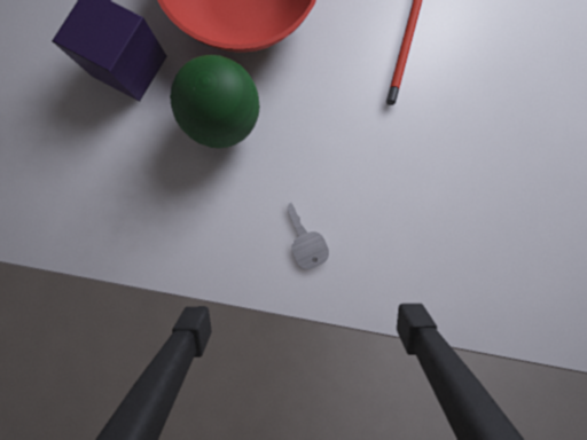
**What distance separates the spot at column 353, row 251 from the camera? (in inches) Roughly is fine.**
Roughly 9 in.

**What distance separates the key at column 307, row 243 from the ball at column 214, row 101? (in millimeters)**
112 mm or so.

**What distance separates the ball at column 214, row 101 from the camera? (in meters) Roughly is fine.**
Roughly 0.17 m.

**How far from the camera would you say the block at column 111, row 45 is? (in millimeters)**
Roughly 186 mm.

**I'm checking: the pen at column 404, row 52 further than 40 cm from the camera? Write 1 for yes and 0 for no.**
0

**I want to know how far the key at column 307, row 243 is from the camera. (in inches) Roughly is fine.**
It's about 9 in away.

